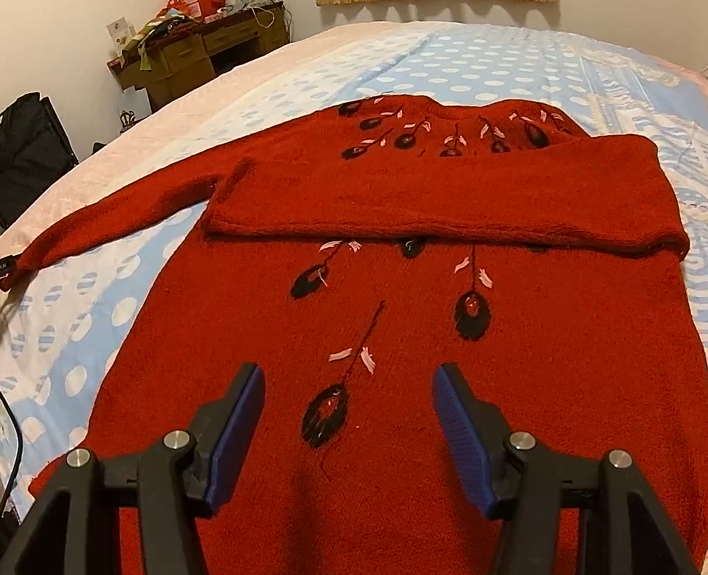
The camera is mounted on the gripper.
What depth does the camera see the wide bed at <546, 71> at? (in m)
0.479 m.
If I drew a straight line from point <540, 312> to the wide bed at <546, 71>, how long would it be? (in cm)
55.9 cm.
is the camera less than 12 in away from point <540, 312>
Yes.
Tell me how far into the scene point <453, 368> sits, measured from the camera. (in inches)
4.2 in.
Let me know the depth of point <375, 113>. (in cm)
37.3 cm.
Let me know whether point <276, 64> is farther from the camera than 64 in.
No.
